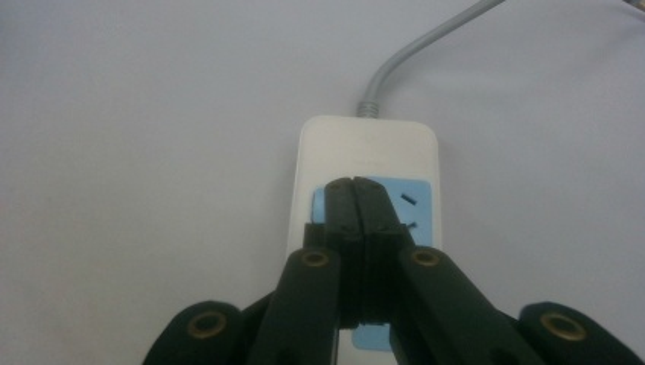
- Estimate the real-world distance between the power strip located at (365, 155) and the point at (57, 300).
- 175 millimetres
- I need to know if the power strip located at (365, 155) is closer than 100 millimetres to the camera.
- no
- Distance from camera: which is greater, the point at (57, 300) or the point at (396, 269)?
- the point at (57, 300)
- How far is the point at (195, 247) from where the picture was taken?
- 179 millimetres
- The point at (332, 88) or the point at (516, 236), farther from camera?
- the point at (332, 88)
